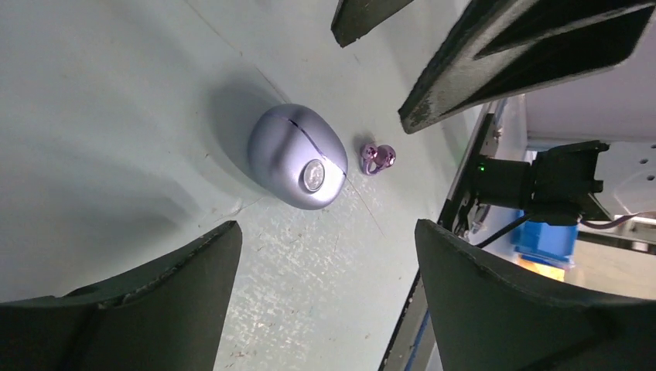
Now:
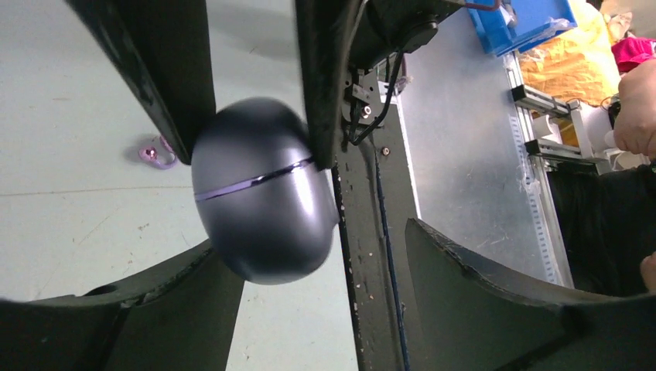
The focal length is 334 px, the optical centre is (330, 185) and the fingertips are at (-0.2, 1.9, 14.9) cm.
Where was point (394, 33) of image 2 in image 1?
[543, 201]
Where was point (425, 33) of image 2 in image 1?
[563, 217]
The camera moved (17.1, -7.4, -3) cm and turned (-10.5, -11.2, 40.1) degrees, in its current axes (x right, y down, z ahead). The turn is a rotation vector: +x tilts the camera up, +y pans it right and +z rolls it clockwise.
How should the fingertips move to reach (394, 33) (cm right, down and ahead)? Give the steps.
Match in image 1: (543, 201)
Lens distortion: small
Corrected for the turn = (543, 201) rotated by (10.5, 11.2, -40.1) degrees = (585, -56)
Shift in x = 585 - 394 = 191 px
Pixels from centre = 585 - 330 = 255 px
Depth = (focal length * move right - pixels from centre * move ahead) / shift = (334 * 17.1 - 255 * (-3)) / 191 = (5711.4 - (-765)) / 191 = 6476.4 / 191 = 33.9 cm
Right of the camera: about 6.5 cm
Down from the camera: about -15.6 cm
Offset = (right, down, depth) - fingertips = (6.5, -15.6, 33.9) - (-0.2, 1.9, 14.9) = (6.7, -17.5, 19.0) cm
Would closing now pinch that exact spot? no
